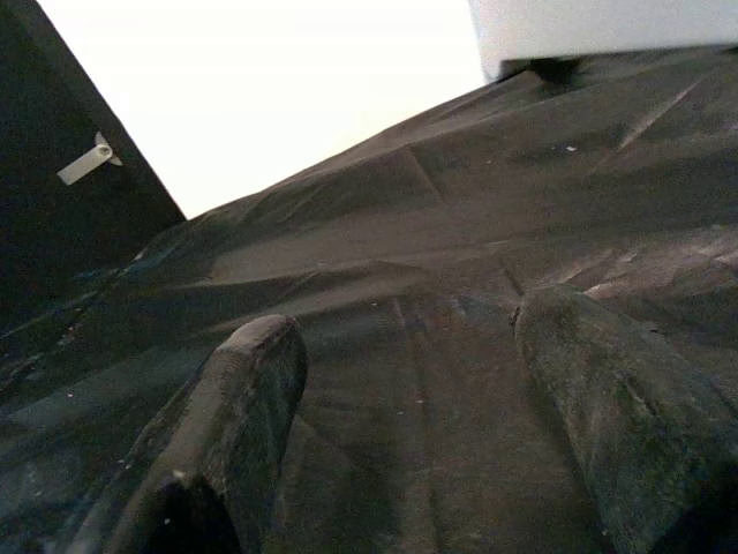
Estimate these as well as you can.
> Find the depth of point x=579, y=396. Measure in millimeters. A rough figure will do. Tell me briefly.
In camera coordinates, point x=579, y=396 has a depth of 82 millimeters.
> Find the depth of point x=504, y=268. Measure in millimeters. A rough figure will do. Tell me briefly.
In camera coordinates, point x=504, y=268 has a depth of 198 millimeters.
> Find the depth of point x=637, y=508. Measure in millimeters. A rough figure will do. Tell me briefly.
In camera coordinates, point x=637, y=508 has a depth of 68 millimeters.
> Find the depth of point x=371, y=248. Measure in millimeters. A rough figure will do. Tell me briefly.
In camera coordinates, point x=371, y=248 has a depth of 268 millimeters.
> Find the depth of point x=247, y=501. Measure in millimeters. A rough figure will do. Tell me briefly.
In camera coordinates, point x=247, y=501 has a depth of 68 millimeters.
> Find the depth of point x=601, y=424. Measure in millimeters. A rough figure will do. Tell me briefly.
In camera coordinates, point x=601, y=424 has a depth of 76 millimeters.
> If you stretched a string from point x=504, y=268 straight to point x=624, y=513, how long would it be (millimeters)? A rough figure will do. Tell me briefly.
The segment joining point x=504, y=268 and point x=624, y=513 has a length of 133 millimeters.
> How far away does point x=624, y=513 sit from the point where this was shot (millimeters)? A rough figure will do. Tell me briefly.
From the lens, point x=624, y=513 is about 72 millimeters away.
